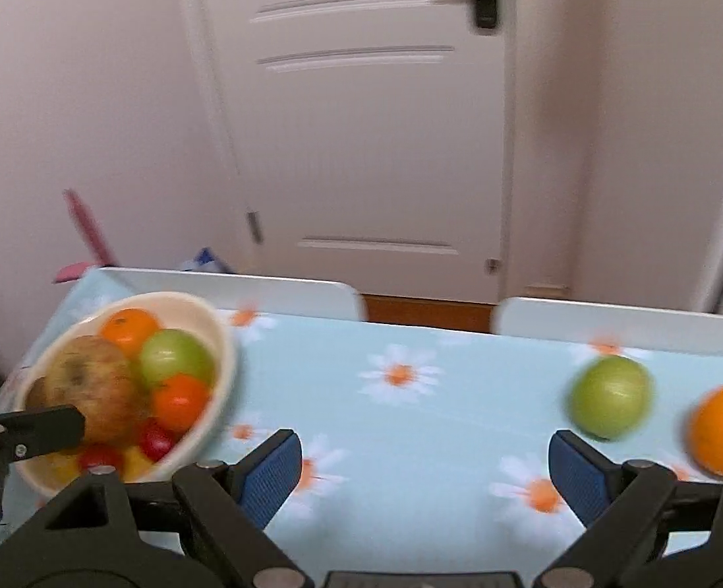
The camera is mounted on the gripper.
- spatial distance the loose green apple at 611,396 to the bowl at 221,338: 26cm
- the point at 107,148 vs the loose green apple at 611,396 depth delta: 70cm
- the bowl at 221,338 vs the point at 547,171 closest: The bowl at 221,338
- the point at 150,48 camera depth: 101cm
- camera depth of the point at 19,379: 34cm
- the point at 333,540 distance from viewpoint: 25cm
